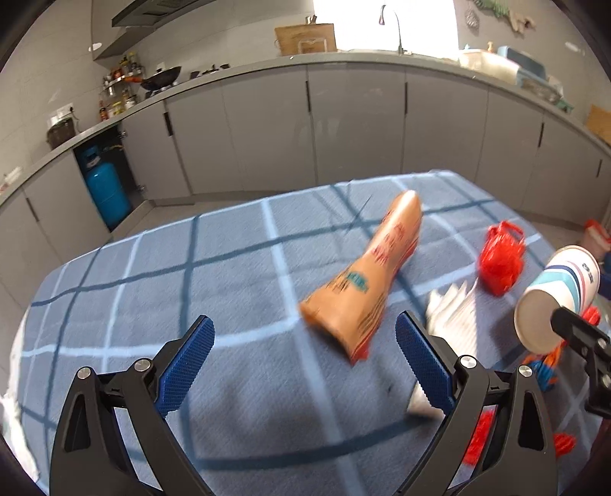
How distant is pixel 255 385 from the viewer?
0.485ft

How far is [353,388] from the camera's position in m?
0.140

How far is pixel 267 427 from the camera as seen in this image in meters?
0.123

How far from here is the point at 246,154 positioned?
1139mm

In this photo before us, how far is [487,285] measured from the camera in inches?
7.35

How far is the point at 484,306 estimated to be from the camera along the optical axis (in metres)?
0.171

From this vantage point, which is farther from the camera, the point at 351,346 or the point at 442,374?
the point at 351,346

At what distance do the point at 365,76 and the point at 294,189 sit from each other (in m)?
0.693

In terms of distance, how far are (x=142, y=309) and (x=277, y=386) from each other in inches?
6.69

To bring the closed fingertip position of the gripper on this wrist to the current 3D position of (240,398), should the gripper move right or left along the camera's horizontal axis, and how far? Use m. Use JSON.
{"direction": "left", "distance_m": 0.044}

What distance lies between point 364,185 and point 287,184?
0.933 metres

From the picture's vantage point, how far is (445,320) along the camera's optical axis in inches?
5.70

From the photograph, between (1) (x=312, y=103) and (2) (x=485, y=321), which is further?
(1) (x=312, y=103)

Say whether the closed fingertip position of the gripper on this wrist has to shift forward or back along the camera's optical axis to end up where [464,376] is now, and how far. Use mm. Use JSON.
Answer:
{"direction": "back", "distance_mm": 73}

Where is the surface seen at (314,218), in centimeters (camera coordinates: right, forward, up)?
(1.4, 28.8, 3.9)

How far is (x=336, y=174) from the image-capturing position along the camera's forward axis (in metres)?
1.130

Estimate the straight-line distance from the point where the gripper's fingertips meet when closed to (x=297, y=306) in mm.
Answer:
67

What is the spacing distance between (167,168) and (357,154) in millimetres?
1142

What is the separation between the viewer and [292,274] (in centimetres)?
22.4

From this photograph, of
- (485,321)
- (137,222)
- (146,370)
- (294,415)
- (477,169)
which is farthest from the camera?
(137,222)

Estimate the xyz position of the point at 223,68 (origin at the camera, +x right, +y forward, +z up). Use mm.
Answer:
(-488, 1079, 1127)

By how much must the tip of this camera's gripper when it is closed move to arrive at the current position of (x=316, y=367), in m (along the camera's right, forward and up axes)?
(0.010, 0.024, -0.050)

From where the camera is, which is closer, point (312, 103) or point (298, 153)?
point (312, 103)

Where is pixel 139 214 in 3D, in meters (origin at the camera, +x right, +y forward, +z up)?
(-1.199, 1.425, 0.262)

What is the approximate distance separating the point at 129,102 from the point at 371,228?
1905mm

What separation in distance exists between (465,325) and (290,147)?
1.104m

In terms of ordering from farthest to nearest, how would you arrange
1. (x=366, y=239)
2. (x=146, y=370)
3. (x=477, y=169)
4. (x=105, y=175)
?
(x=105, y=175) → (x=477, y=169) → (x=366, y=239) → (x=146, y=370)
